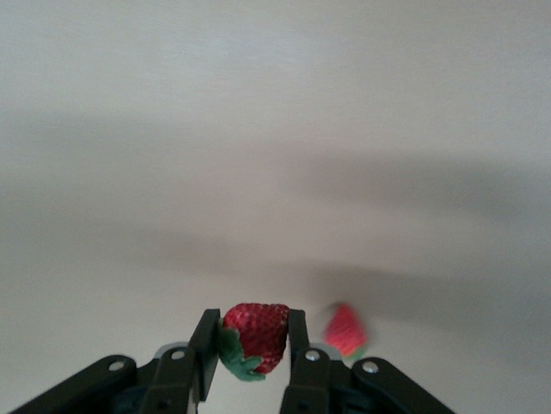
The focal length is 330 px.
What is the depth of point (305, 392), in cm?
9.2
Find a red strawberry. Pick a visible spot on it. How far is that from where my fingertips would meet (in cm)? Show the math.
Where the fingertips would meet: at (255, 329), depth ≈ 16.4 cm
Red strawberry: at (345, 334), depth ≈ 23.0 cm
Ahead = object depth − fingertip depth = 23.0 − 16.4 = 6.6 cm
Right of the fingertips ≈ 5.8 cm
Down from the fingertips ≈ 2.7 cm
Total distance = √(ahead² + right² + down²) = √(6.6² + 5.8² + 2.7²) = 9.2 cm
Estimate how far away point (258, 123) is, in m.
0.23
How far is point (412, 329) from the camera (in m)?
0.25
